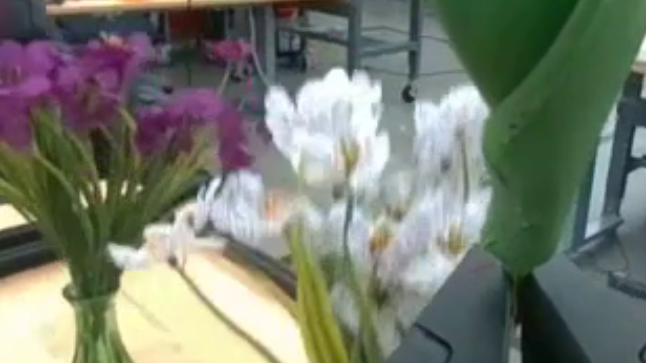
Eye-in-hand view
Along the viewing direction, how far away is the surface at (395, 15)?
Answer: 482.1 centimeters, roughly.
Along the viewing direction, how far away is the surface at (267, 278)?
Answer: 76.9 centimeters, roughly.
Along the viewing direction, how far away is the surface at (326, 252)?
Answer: 20.9 centimeters, roughly.
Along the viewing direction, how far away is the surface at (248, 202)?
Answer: 20.6 centimeters, roughly.
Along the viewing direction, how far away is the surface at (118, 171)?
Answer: 46.1 centimeters, roughly.
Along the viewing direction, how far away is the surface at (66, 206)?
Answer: 47.3 centimeters, roughly.
